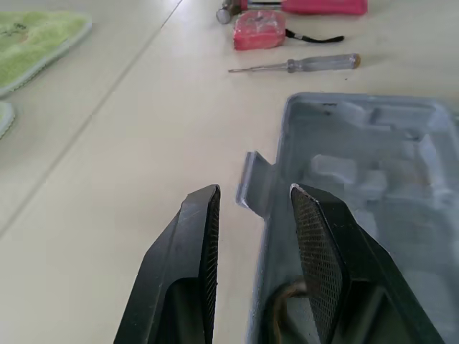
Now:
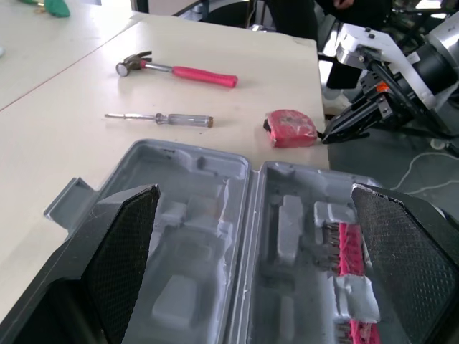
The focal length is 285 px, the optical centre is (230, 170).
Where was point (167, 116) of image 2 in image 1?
[300, 62]
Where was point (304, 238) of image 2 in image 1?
out of view
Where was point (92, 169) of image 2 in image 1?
[241, 137]
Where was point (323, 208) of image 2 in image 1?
out of view
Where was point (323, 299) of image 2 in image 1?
out of view
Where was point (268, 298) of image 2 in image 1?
out of view
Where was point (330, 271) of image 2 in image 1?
out of view
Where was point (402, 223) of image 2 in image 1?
on the gripper
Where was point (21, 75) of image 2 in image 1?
[122, 41]
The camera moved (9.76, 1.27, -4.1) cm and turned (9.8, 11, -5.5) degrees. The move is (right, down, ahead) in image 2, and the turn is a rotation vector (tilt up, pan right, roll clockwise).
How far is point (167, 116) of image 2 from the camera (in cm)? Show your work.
In image 1: (300, 62)
Lens distortion: small
Without the rotation = (300, 62) rotated by (-9.8, -11, 5.5) degrees = (249, 121)
Shift in x = 249 - 167 = 82 px
Pixels from centre = 249 - 230 = 19 px
Depth = (focal length × move right - pixels from centre × move ahead) / shift = (285 × 9.76 - 19 × (-4.1)) / 82 = (2781.6 - (-77.9)) / 82 = 2859.5 / 82 = 34.9 cm
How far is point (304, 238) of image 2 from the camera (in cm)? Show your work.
In image 1: out of view, so can't triangulate
Depth ≈ 22.7 cm
